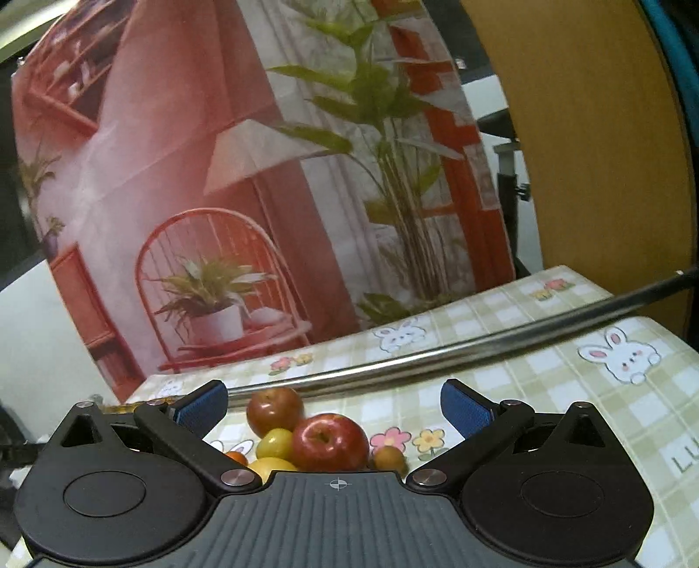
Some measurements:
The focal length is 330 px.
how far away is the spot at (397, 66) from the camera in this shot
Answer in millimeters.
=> 540 millimeters
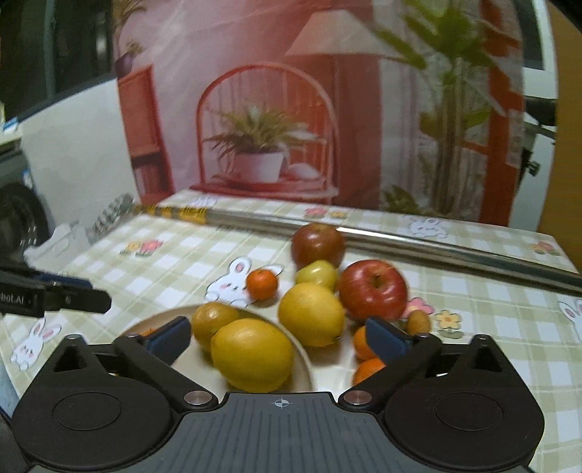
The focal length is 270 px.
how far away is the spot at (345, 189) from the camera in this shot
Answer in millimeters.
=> 696 millimeters
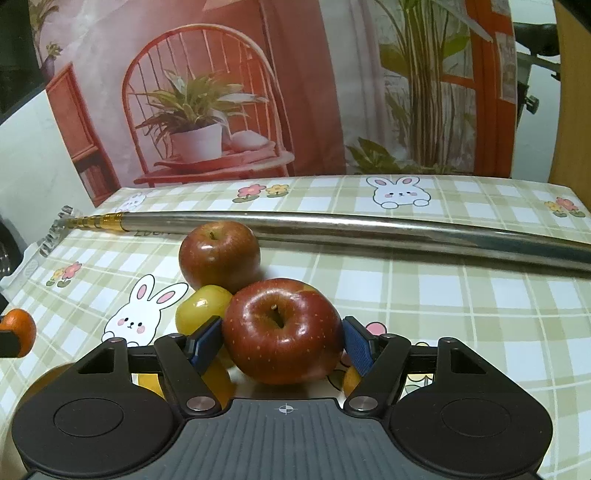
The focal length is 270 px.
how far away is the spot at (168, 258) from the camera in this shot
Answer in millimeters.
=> 299 millimeters
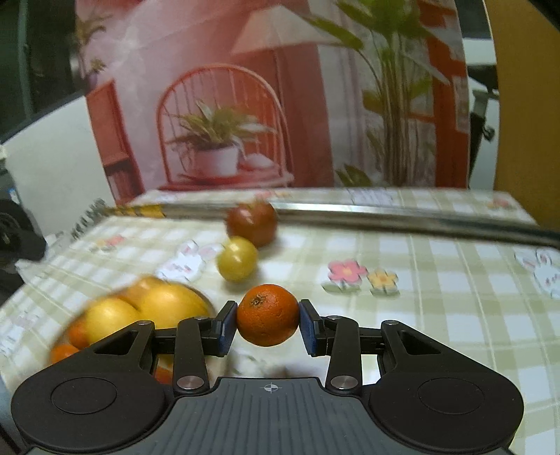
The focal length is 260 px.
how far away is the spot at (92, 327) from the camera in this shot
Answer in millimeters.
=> 179 millimeters
